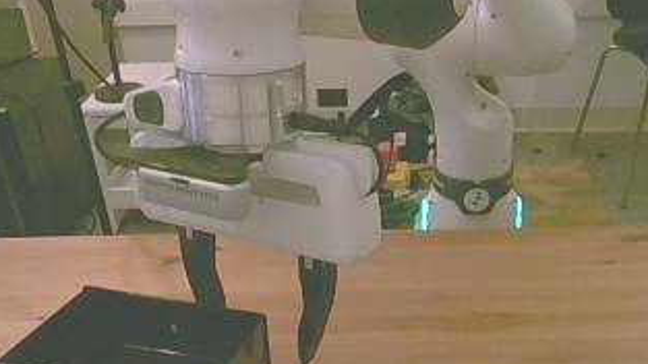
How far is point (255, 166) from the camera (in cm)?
54.1
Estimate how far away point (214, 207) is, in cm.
58.1
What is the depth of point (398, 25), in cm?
53.1
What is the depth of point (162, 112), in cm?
54.7
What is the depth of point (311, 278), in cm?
57.0
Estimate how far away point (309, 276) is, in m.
0.570
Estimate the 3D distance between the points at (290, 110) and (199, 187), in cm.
9.8
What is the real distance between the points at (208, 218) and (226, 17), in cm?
15.3
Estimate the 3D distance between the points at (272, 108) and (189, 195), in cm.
10.9
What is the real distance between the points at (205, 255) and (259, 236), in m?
0.067
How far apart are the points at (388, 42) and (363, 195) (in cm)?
11.4
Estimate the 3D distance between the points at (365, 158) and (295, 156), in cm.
4.7
